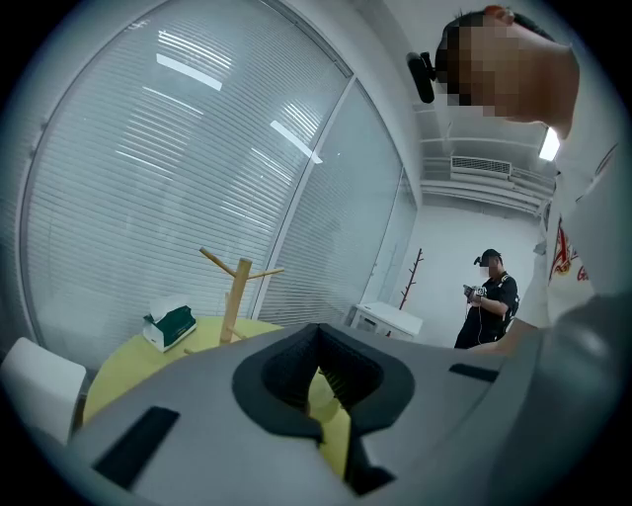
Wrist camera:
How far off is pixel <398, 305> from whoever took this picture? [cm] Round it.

Approximately 205 cm.

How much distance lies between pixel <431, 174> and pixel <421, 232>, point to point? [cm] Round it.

Close to 102 cm.

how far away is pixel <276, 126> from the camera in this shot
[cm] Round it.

About 51 cm from the camera.

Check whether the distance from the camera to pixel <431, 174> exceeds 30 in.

Yes.

